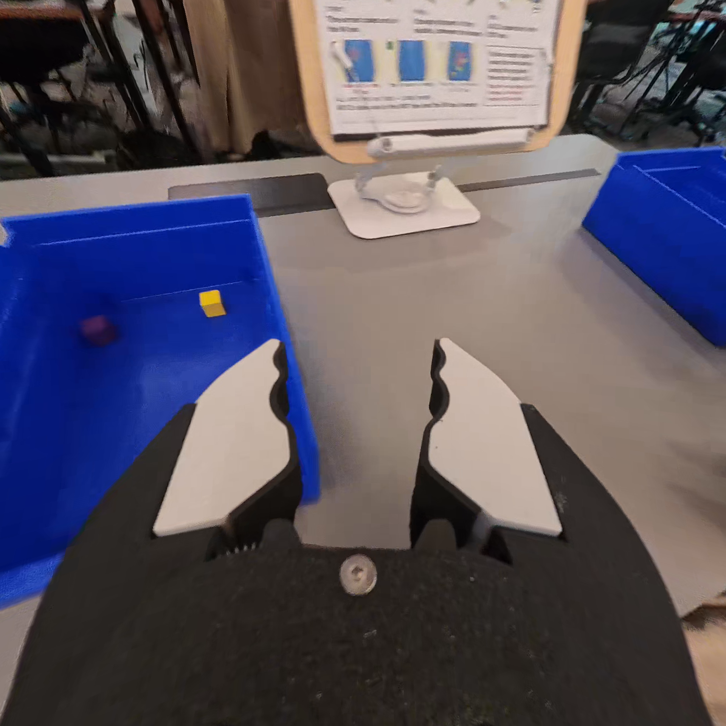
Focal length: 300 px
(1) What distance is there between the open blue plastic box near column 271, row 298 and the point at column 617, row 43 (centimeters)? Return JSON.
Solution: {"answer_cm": 329.6}
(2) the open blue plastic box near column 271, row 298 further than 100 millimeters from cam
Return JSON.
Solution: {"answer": true}
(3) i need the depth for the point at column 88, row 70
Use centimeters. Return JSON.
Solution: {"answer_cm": 208.5}
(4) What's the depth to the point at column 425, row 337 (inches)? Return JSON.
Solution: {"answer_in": 14.1}
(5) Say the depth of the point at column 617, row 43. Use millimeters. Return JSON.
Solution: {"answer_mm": 2053}
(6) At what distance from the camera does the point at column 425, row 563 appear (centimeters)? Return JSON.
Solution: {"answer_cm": 5.0}
